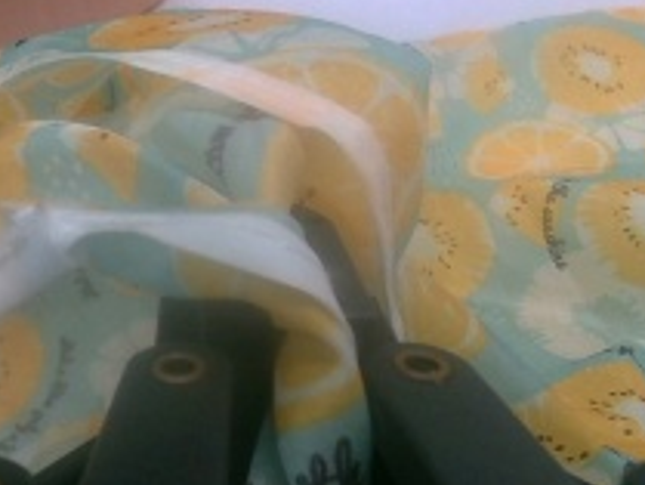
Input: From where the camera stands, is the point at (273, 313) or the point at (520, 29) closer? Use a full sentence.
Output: Checking the point at (273, 313) against the point at (520, 29), the one with less depth is the point at (273, 313).
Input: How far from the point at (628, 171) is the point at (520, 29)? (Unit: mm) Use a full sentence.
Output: The 3D distance between the point at (520, 29) and the point at (628, 171) comes to 80 millimetres.
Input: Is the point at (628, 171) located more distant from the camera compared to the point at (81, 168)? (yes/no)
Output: Yes
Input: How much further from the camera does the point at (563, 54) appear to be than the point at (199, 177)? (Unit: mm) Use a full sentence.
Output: The depth gap between the point at (199, 177) and the farther point at (563, 54) is 190 millimetres.
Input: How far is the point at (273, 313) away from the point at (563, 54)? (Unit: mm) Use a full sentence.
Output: The straight-line distance between the point at (273, 313) and the point at (563, 54) is 244 millimetres.
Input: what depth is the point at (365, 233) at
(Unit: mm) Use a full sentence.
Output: The distance between the camera and the point at (365, 233) comes out to 99 millimetres.
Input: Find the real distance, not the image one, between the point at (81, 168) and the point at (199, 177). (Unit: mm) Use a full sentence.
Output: As the crow flies, the point at (81, 168) to the point at (199, 177) is 20 millimetres.
